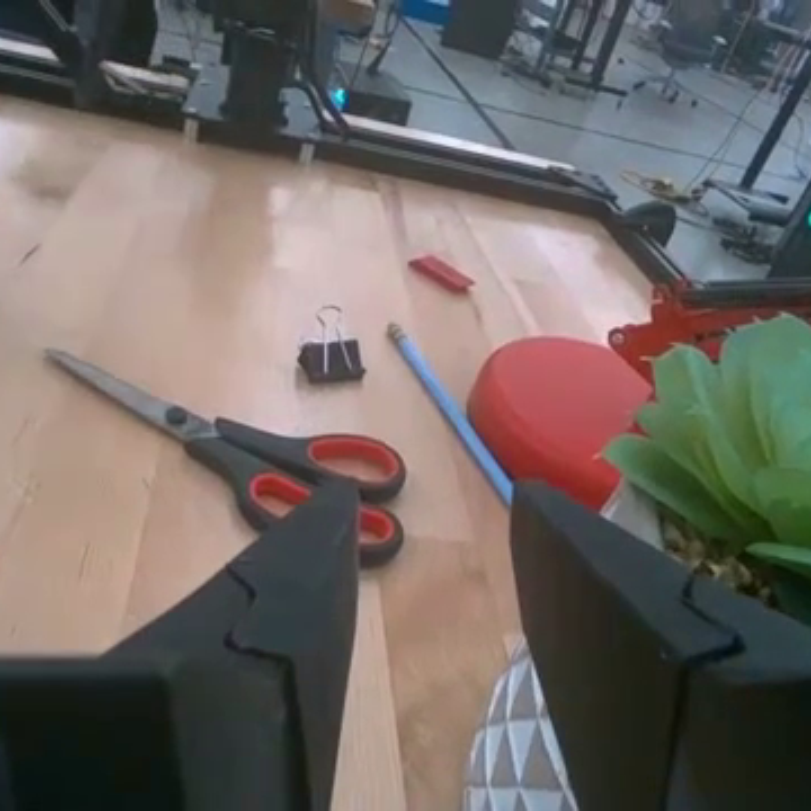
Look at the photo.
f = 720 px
With 12 o'clock as straight ahead, which is closer to the direction of the red-handled scissors for a viewer in front of the camera looking back at it: 9 o'clock or 3 o'clock?
=> 3 o'clock
Compared with panning right, does panning the camera left carry less or more chance of the red-handled scissors blocking the middle of the view?
=> more
